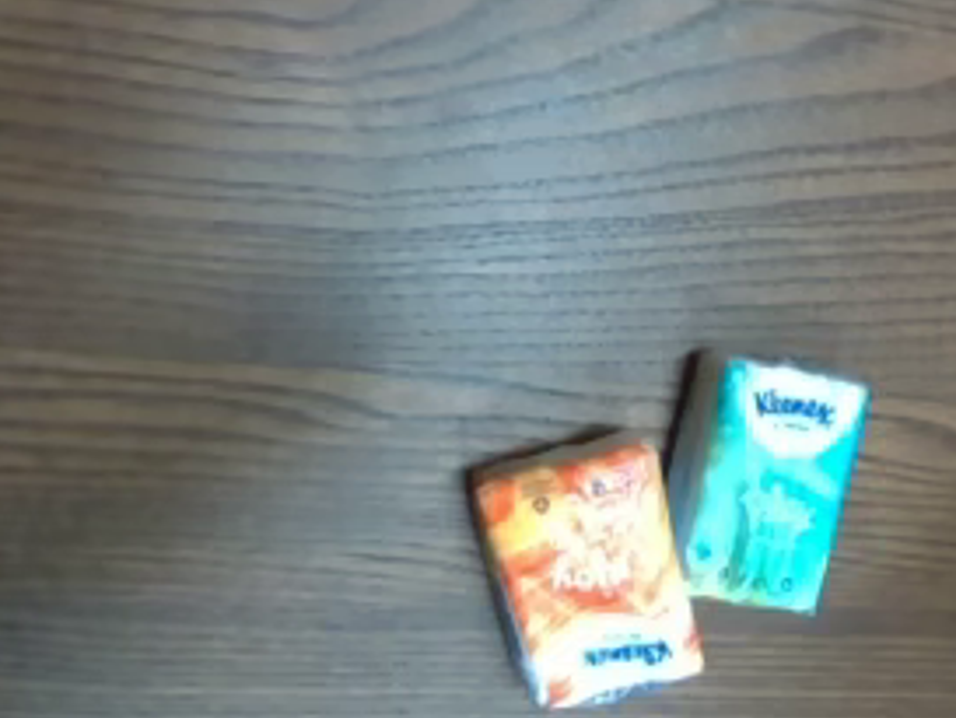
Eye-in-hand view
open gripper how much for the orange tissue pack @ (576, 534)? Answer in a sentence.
My estimate is 0.052 meters.
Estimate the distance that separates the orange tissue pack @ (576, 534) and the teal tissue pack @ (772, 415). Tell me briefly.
Straight line: 0.068 meters.
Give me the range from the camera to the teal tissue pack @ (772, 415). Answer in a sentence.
I'd estimate 0.338 meters.
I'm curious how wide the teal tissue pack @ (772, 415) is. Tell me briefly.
Best guess: 0.052 meters.
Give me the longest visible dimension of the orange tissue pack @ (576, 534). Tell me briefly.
Estimated 0.076 meters.
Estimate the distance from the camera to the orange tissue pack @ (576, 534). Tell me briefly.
Estimated at 0.327 meters.
